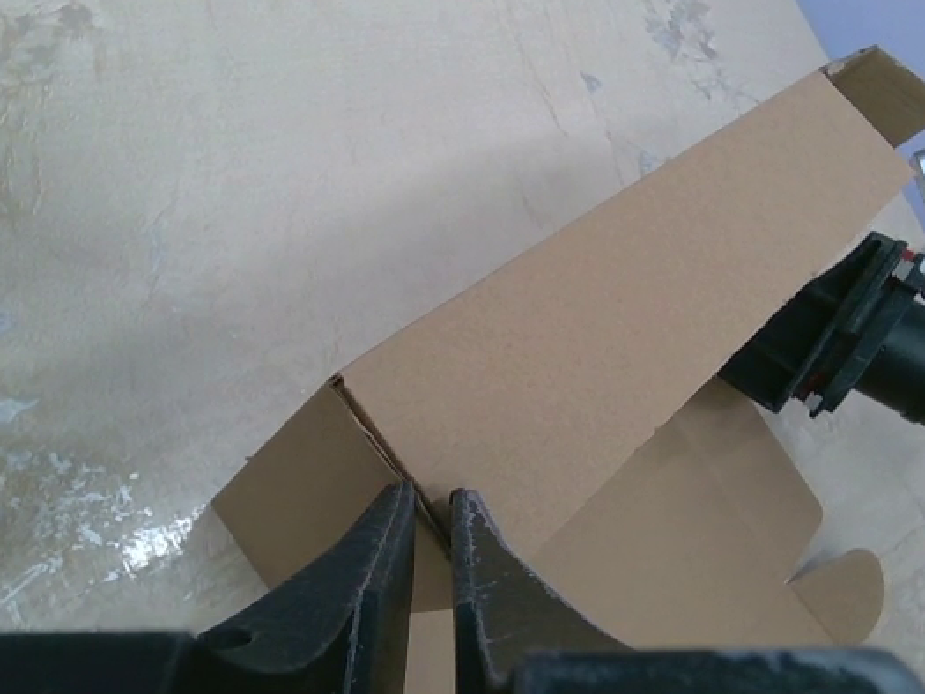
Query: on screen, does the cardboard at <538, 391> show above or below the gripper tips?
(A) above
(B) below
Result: A
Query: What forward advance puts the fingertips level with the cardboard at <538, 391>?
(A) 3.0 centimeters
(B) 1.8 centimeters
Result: A
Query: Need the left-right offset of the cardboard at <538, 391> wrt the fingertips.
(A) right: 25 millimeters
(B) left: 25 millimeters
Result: A
